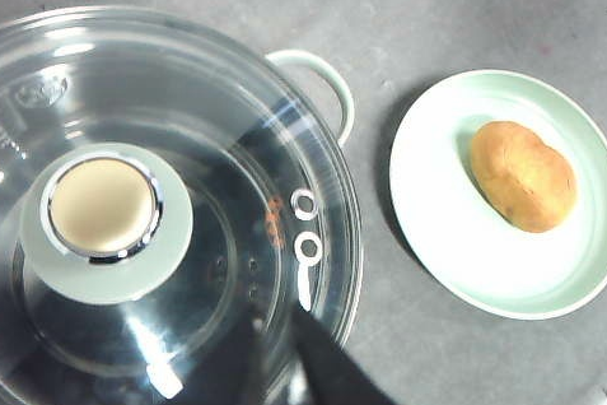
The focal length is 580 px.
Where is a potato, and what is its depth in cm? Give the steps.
Location: (527, 180)
Edge pixels: (475, 134), (566, 216)
Apparent span = √((566 − 475)² + (216 − 134)²) = 122 px
Actual span ≈ 9.2 cm
Distance from the camera = focal length × actual span / apparent span = 580 × 9.2 / 122 = 43.7 cm
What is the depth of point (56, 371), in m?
0.34
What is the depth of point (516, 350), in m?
0.45
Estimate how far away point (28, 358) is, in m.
0.34
